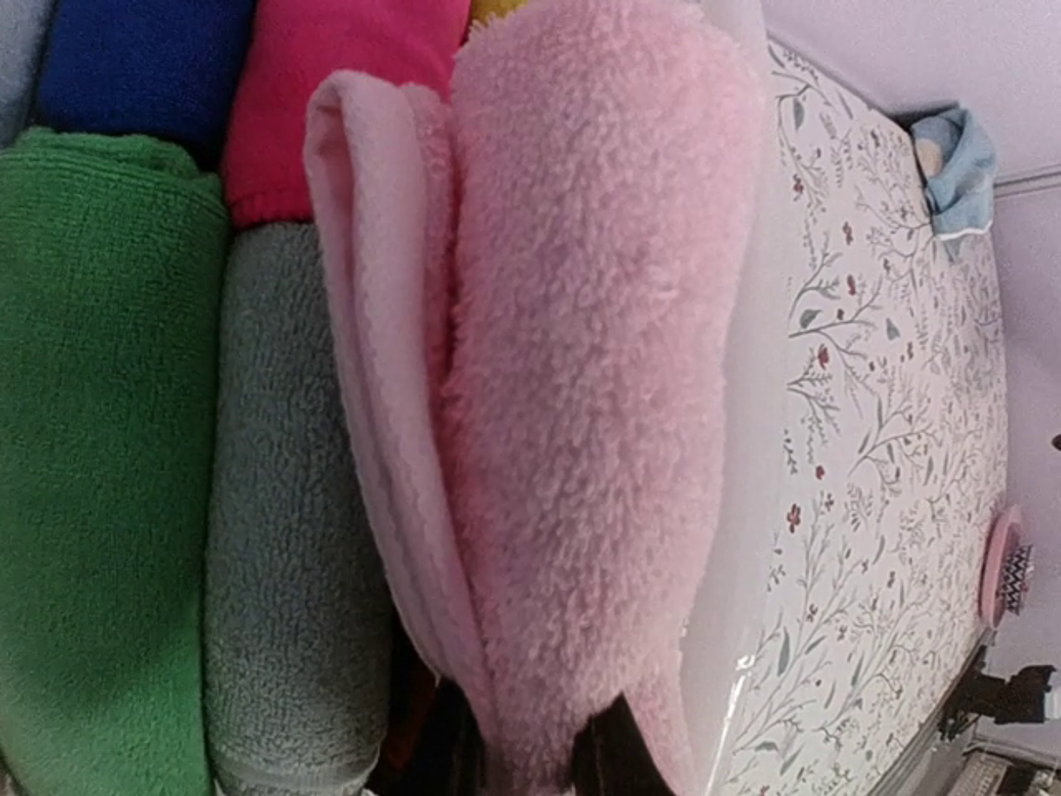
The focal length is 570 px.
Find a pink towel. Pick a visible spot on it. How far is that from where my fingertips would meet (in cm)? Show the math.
Where the fingertips would meet: pixel (527, 676), depth ≈ 9.4 cm
Pink towel: pixel (599, 136), depth ≈ 6.4 cm
Forward = object depth − fingertip depth = 6.4 − 9.4 = -3.0 cm
Right of the fingertips ≈ 0.9 cm
Down from the fingertips ≈ -8.3 cm
Distance = √(forward² + right² + down²) = √((-3.0)² + 0.9² + (-8.3)²) = 8.9 cm
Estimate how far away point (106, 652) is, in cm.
7.9
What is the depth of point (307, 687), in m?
0.098
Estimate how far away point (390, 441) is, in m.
0.071
